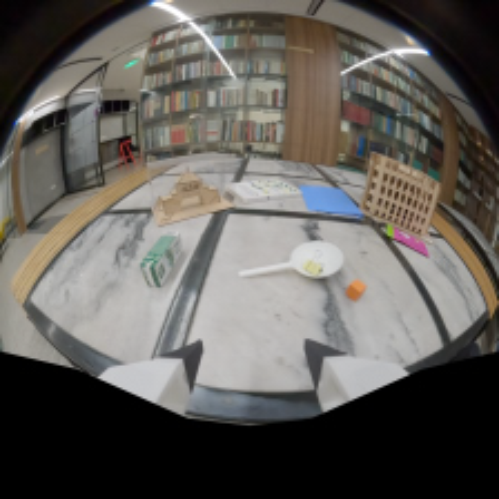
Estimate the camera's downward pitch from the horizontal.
35°
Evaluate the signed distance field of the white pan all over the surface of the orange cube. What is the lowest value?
1.9 inches
